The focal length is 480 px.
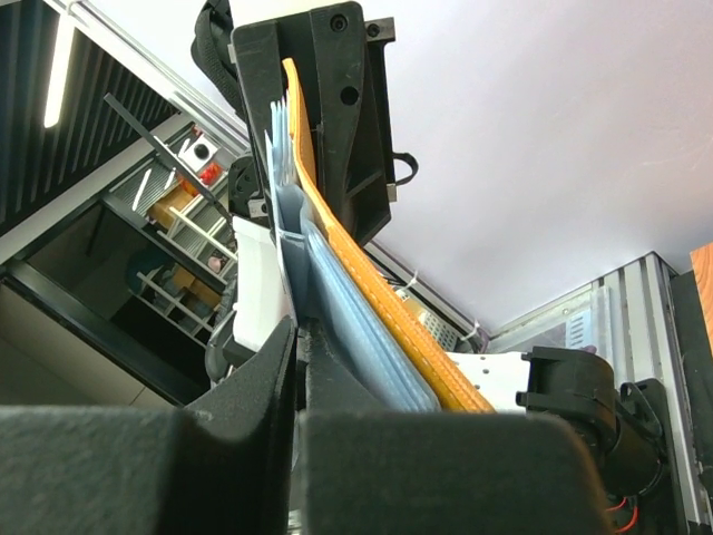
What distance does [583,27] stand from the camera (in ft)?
1.72

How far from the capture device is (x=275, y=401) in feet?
0.27

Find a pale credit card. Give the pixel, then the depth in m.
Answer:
(291, 271), 0.136 m

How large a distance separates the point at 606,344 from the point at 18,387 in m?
4.59

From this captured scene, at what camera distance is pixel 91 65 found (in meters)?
3.39

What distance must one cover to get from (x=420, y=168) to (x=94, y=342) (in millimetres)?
3913

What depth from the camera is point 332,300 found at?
122mm

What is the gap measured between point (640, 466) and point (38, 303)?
14.182ft

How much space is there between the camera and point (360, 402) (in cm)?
8.3

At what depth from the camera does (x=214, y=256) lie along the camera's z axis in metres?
4.40

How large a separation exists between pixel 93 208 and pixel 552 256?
473.1 centimetres

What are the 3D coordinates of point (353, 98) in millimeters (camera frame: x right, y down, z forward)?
(-2, -73, 208)

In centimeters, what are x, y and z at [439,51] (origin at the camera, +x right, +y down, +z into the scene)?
(9.9, -26.1, 58.4)

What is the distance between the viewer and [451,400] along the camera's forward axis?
0.10 meters

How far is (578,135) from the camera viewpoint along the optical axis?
0.60 m

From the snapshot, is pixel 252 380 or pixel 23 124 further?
pixel 23 124

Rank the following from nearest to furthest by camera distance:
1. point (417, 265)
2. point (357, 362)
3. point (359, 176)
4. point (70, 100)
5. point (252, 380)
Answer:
point (252, 380) → point (357, 362) → point (359, 176) → point (417, 265) → point (70, 100)

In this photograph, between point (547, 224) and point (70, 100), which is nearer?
point (547, 224)
